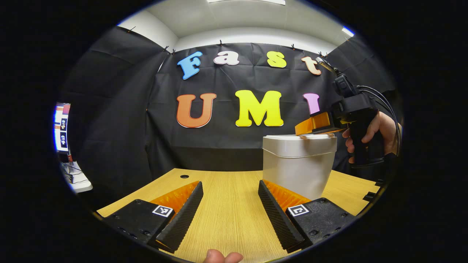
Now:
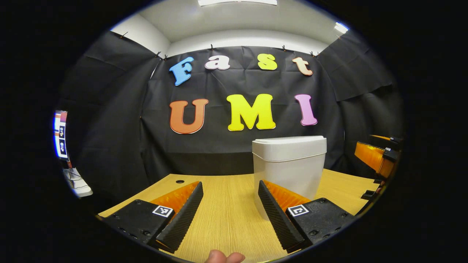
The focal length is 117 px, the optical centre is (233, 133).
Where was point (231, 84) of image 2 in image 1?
[240, 80]
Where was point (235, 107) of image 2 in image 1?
[244, 103]
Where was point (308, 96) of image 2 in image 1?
[316, 95]
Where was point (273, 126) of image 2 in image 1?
[281, 123]
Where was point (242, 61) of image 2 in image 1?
[251, 57]
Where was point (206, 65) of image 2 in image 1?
[215, 60]
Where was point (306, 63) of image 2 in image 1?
[315, 62]
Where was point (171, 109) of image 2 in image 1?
[178, 102]
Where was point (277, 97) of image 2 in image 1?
[285, 94]
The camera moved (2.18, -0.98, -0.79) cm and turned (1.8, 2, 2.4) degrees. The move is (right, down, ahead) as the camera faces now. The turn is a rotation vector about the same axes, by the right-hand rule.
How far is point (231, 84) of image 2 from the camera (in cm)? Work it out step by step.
In image 1: (240, 80)
Lens distortion: too large to triangulate
Estimated depth ≈ 80.9 cm
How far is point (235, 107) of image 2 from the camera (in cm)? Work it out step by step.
In image 1: (244, 103)
Lens distortion: too large to triangulate
Estimated depth ≈ 80.0 cm
